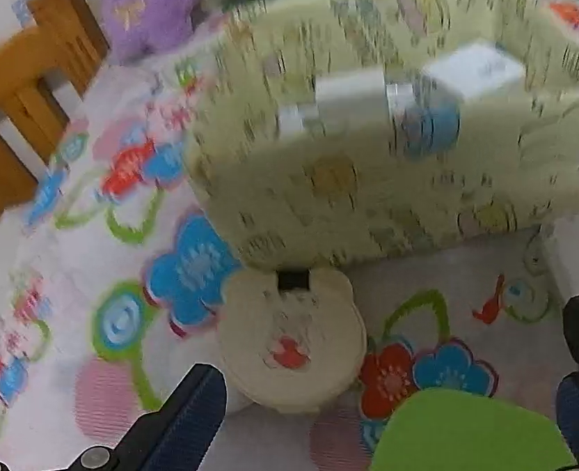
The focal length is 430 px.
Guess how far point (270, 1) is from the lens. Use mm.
258

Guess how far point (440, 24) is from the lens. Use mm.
259

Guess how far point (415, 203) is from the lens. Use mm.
190

